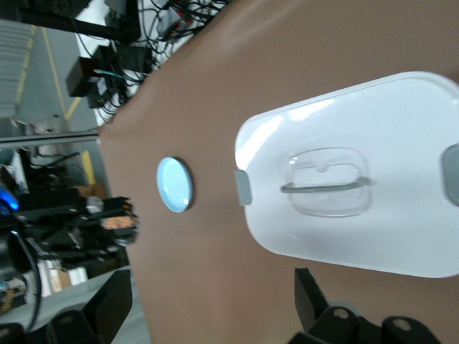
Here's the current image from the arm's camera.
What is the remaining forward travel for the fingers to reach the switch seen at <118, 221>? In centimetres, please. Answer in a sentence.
Only counting the approach direction, the switch seen at <118, 221> is forward of the fingertip plane by 19.8 centimetres.
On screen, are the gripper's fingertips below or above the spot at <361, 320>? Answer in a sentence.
In the 2D image, the gripper's fingertips are above the spot at <361, 320>.
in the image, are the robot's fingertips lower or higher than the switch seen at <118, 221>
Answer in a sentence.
The robot's fingertips are lower in the image.
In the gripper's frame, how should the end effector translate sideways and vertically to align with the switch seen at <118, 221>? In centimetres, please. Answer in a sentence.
Move the gripper 13.4 centimetres to the left and 2.7 centimetres down.
